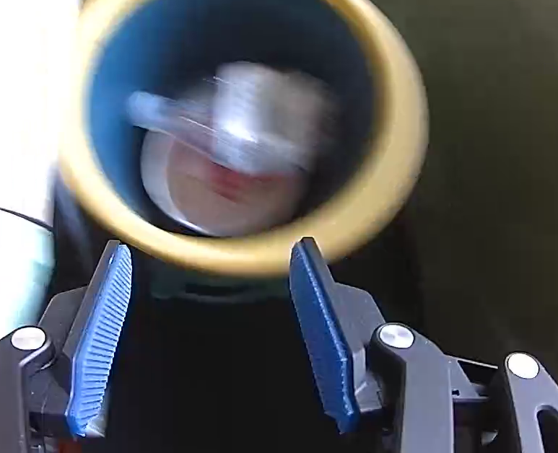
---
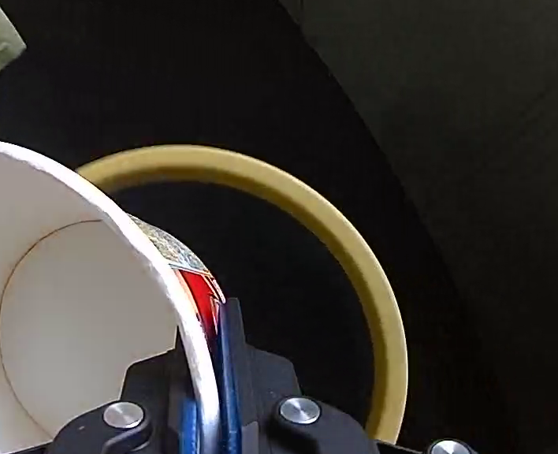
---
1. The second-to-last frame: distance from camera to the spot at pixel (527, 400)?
~7 cm.
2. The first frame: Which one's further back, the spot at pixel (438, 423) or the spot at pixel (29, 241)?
The spot at pixel (29, 241).
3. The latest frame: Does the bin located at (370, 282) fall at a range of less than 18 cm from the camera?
No.
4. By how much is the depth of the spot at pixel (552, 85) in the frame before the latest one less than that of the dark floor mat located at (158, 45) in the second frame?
56 cm.
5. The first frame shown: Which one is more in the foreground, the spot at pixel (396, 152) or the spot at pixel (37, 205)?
The spot at pixel (37, 205).
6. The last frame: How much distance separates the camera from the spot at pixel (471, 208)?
~63 cm.
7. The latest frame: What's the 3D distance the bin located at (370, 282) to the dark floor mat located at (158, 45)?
~88 cm.
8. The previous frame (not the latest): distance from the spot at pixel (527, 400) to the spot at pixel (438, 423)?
~2 cm.
